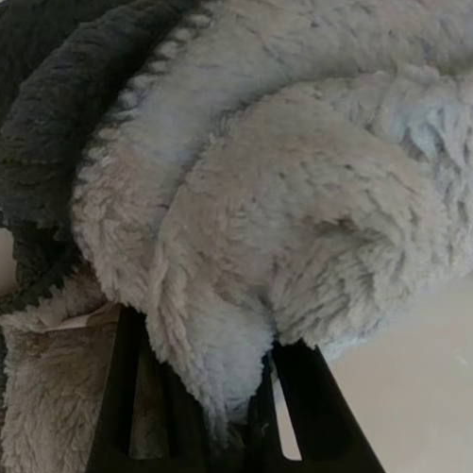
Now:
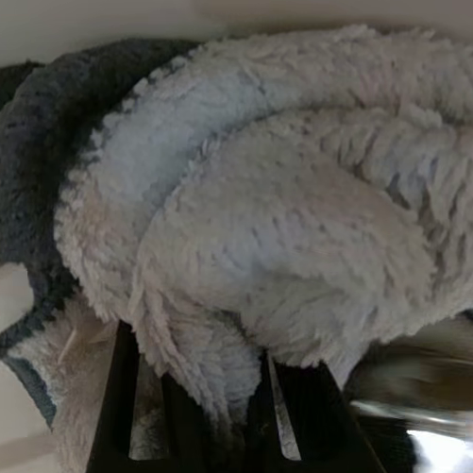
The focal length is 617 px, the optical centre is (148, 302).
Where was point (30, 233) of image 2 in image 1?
moved
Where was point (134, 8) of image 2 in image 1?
out of view
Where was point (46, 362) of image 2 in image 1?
moved
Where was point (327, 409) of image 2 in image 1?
on the gripper
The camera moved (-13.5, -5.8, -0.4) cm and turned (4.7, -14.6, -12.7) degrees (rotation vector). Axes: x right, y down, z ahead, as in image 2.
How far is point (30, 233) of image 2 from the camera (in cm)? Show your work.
In image 1: it moved, so can't triangulate
Depth by eye ≈ 11.2 cm
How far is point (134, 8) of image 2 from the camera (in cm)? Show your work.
In image 1: out of view, so can't triangulate
Depth by eye ≈ 11.1 cm
